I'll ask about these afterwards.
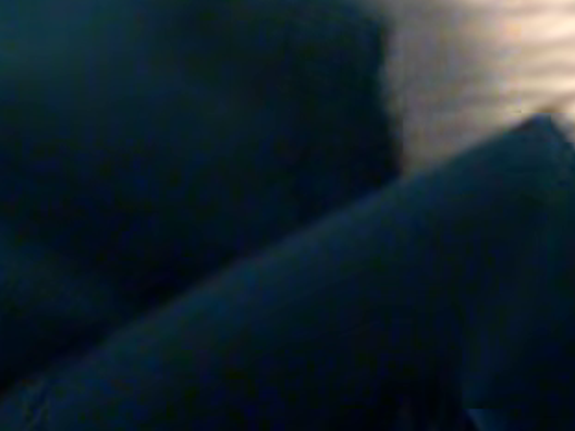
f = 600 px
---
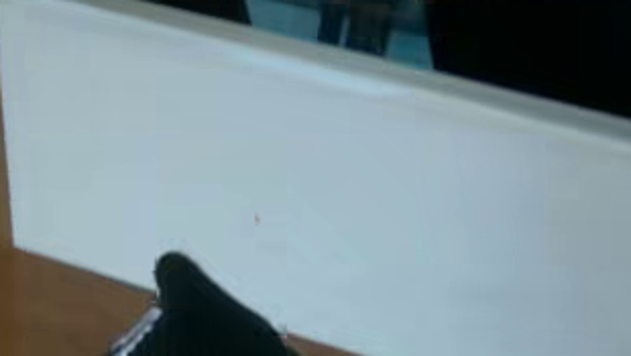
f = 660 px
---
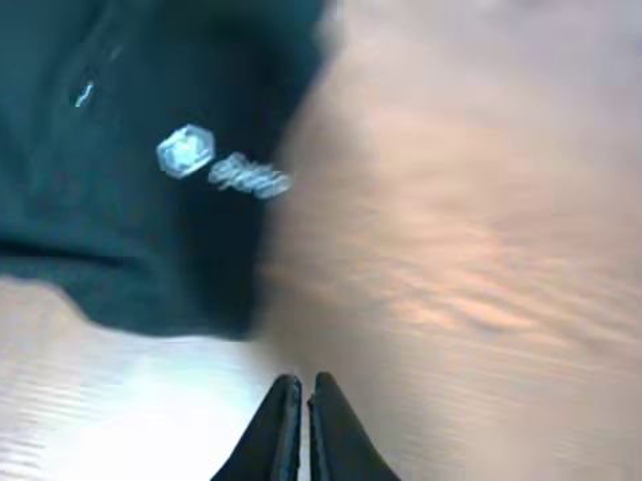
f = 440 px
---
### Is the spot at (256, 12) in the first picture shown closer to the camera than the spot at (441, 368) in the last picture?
Yes

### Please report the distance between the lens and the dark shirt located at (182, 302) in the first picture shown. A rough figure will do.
14cm

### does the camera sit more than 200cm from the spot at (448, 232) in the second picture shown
No

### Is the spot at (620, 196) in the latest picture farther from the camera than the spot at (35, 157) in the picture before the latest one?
No

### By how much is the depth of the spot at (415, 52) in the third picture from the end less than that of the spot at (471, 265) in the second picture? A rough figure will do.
66cm

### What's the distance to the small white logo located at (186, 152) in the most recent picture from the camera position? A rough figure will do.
24cm

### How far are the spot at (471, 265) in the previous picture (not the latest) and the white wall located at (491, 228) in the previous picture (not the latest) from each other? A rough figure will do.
5cm

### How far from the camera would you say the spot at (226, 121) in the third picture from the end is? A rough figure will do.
14cm

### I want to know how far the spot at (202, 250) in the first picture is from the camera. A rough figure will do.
14cm

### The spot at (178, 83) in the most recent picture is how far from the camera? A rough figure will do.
24cm

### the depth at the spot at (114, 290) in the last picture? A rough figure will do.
23cm

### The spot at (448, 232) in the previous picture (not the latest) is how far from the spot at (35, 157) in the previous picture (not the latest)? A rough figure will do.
55cm

